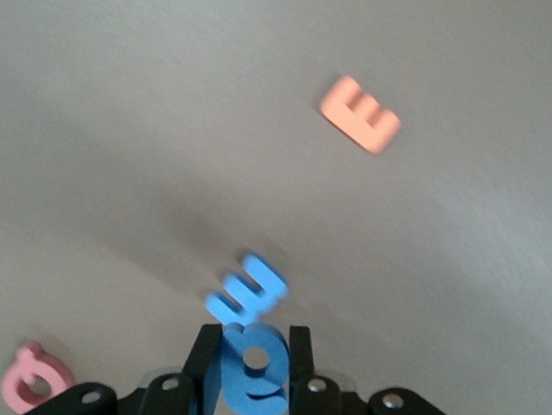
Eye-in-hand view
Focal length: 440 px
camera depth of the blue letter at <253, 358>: 6.4 inches
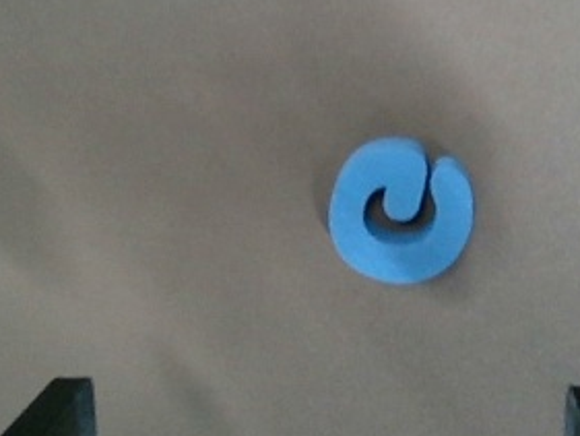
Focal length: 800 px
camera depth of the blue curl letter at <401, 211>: 7.0 inches
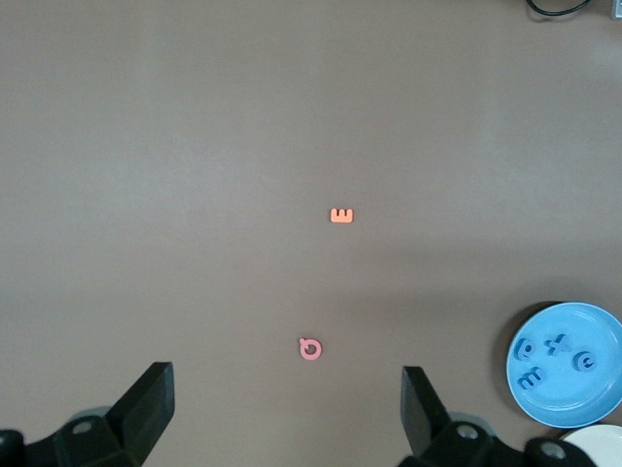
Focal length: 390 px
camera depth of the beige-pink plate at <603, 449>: 24.3 inches
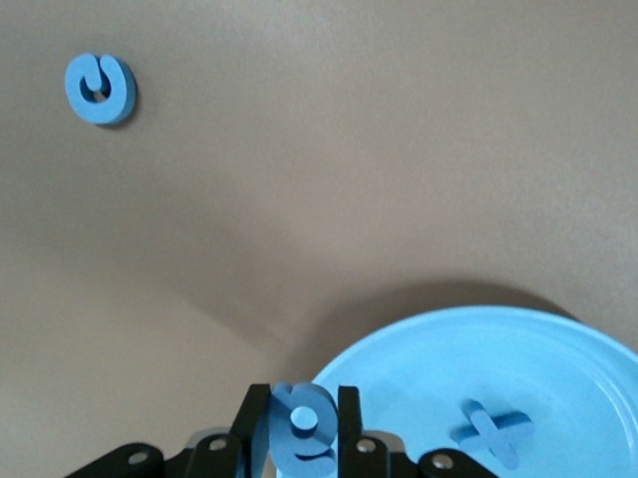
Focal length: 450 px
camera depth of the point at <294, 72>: 8.1 inches
